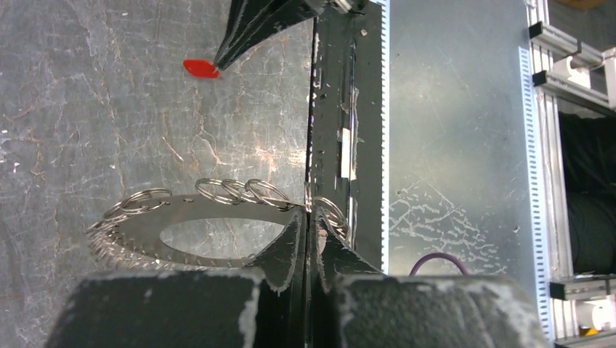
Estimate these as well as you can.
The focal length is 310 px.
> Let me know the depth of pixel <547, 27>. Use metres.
0.661
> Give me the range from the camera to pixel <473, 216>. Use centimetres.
52.2
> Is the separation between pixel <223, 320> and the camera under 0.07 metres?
Yep.
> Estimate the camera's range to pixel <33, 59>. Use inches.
11.7
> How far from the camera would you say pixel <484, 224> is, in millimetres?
529
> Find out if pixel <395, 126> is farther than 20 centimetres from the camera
Yep.
